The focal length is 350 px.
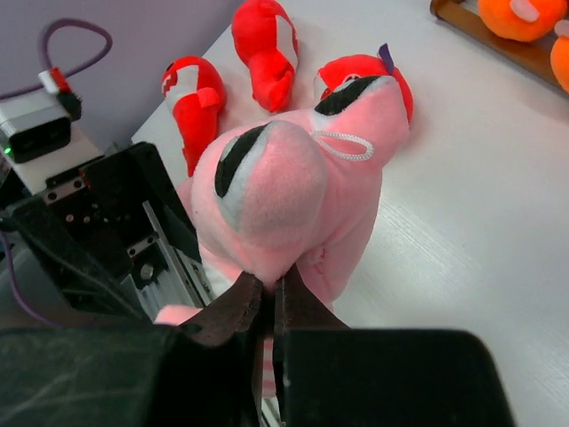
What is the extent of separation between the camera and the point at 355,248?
0.523 feet

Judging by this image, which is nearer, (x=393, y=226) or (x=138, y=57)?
(x=393, y=226)

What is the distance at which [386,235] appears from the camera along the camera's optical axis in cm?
42.9

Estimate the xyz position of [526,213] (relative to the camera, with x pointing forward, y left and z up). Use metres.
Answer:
(0.363, -0.251, 0.003)

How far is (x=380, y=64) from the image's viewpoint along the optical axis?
0.409 m

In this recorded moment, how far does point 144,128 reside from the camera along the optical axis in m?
0.777

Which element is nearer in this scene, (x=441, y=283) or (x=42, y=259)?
(x=42, y=259)

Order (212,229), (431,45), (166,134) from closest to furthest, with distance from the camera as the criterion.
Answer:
(212,229)
(431,45)
(166,134)

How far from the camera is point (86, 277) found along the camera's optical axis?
9.83 inches

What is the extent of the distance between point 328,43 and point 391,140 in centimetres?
51.2

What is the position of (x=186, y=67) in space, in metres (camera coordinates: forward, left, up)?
(0.586, 0.168, 0.250)

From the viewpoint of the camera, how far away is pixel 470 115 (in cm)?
42.6

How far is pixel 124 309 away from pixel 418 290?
29.8 cm

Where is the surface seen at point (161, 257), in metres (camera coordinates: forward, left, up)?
(0.607, 0.216, -0.071)

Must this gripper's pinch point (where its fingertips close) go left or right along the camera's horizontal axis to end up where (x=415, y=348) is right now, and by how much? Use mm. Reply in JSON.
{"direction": "right", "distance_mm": 17}

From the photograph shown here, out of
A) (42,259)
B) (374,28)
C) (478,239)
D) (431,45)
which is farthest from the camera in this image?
(374,28)

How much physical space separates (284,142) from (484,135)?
0.382 meters

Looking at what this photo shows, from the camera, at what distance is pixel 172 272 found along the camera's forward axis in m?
0.585

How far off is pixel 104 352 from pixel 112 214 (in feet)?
0.972

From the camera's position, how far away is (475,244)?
377 mm

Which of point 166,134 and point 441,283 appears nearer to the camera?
point 441,283

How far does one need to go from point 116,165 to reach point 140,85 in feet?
1.837

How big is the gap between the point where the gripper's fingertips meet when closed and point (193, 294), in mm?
441

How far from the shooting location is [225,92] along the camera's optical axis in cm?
65.1

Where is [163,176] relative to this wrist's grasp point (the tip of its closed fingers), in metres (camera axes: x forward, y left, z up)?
(0.157, 0.102, 0.054)

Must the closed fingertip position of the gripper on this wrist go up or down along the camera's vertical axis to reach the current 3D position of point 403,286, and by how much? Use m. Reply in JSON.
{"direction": "down", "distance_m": 0.060}

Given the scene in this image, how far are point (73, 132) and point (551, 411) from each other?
18.38 inches
